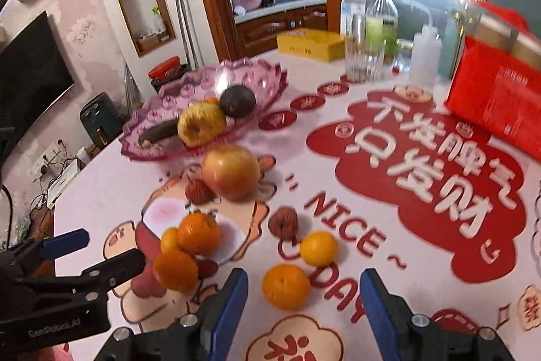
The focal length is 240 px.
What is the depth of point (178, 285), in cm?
19.5
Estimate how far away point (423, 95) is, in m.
0.39
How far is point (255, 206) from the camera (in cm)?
27.1
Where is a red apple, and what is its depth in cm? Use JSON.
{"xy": [231, 171], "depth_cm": 23.7}
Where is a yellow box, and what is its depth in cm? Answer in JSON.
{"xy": [319, 45], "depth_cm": 46.7}
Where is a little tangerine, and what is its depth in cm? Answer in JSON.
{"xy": [286, 283], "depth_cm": 18.5}
